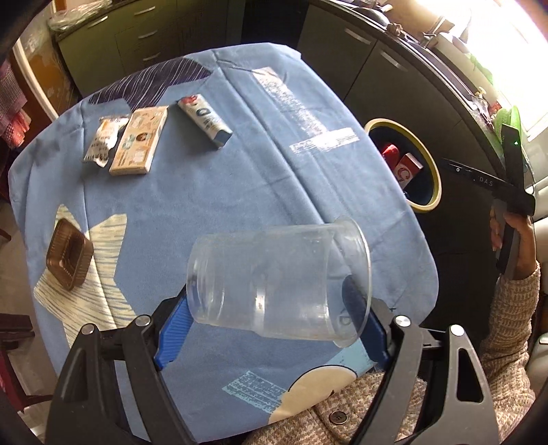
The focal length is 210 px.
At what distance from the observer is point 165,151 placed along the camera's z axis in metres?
0.232

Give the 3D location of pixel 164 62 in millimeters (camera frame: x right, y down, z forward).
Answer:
(-195, -294, 258)

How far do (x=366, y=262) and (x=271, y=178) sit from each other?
0.178 metres

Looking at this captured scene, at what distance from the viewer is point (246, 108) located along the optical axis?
27.3 cm

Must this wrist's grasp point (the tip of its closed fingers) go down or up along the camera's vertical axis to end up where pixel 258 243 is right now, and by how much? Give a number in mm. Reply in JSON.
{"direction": "up", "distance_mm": 25}

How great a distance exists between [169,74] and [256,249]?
1.164ft

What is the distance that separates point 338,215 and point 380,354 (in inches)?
7.66

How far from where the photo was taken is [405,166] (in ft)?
1.411

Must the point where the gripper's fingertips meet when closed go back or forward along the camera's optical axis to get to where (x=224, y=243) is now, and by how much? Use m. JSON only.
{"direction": "back", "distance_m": 0.020}

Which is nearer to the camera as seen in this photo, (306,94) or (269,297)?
(269,297)

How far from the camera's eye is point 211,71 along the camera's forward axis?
28.1 cm

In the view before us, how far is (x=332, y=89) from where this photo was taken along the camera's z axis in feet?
2.666

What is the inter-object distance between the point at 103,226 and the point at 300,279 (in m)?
0.237

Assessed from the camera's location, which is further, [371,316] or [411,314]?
[411,314]

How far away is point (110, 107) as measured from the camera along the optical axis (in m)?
0.232

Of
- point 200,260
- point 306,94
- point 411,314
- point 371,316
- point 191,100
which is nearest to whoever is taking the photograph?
point 371,316

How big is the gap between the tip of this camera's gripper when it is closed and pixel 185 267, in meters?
0.111

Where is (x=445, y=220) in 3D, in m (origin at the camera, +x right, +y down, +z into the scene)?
(0.691, -0.015, 0.628)

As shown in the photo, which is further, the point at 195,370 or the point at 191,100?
the point at 191,100

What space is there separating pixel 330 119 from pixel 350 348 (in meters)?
0.322

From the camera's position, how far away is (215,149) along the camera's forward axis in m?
0.244

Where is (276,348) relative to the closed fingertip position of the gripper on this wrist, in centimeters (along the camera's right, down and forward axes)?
(0.5, 9.2, 5.8)

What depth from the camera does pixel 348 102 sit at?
0.782m

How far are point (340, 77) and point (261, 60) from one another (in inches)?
24.99

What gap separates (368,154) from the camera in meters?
0.285

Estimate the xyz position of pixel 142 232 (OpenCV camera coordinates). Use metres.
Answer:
(-0.142, 0.009, 0.200)

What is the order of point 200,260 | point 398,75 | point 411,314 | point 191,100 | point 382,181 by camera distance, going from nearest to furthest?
point 200,260
point 411,314
point 191,100
point 382,181
point 398,75
